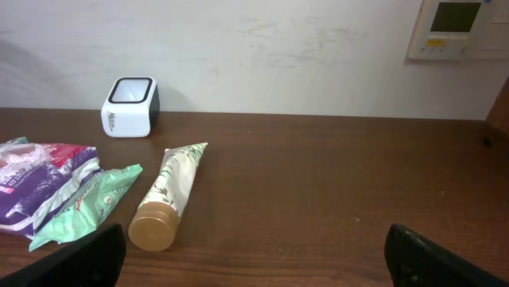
Advance the TCP 9.3cm along its approach direction: would it remain short of the tube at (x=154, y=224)? yes
quick check: the tube left or right of the tool tip left
How far does the hand need to go straight ahead to be even with the mint-green packet? A rough figure will do. around 15cm
Should the hand be moved left or right to match up with the mint-green packet? left
